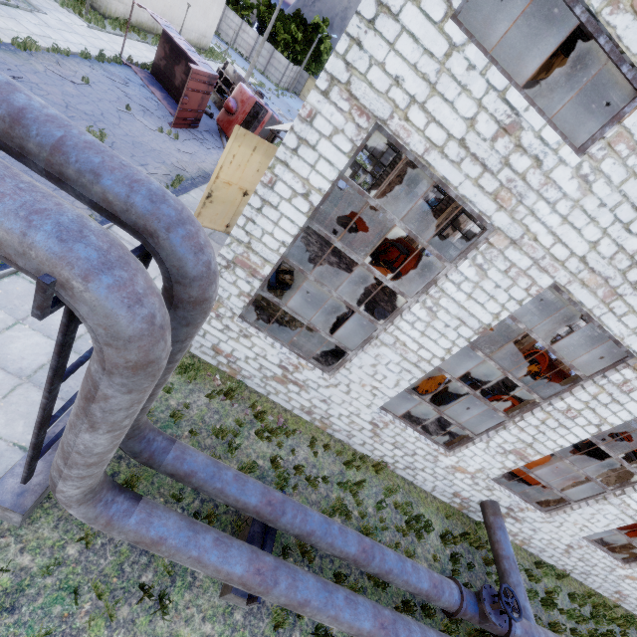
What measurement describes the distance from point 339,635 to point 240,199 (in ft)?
40.9

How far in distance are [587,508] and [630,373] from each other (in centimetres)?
565

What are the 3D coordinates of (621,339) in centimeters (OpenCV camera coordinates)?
(628, 44, 660)

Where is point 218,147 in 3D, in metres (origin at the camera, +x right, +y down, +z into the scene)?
(-6.00, -10.24, 19.11)

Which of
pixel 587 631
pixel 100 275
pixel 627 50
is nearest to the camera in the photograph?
pixel 100 275

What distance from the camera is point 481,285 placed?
21.0 feet

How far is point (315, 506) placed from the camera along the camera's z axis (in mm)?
7871

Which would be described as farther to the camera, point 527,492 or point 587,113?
point 527,492

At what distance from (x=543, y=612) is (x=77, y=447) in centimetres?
1440

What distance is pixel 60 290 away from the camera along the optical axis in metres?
2.17

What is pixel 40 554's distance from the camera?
4.73 metres

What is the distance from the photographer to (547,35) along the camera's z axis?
8.91m

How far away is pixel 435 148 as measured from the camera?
17.1 ft

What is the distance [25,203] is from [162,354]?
1.36 metres

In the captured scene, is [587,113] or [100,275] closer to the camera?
[100,275]

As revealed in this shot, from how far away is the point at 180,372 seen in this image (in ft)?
26.0

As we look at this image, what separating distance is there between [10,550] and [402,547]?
8321mm

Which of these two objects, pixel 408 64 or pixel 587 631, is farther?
pixel 587 631

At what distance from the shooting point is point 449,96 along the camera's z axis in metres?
4.82

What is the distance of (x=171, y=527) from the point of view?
15.8 feet

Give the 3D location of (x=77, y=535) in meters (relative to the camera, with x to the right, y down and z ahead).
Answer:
(-3.86, 3.48, 5.09)

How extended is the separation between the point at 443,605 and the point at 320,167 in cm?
942

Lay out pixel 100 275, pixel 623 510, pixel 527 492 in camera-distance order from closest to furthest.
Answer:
1. pixel 100 275
2. pixel 623 510
3. pixel 527 492
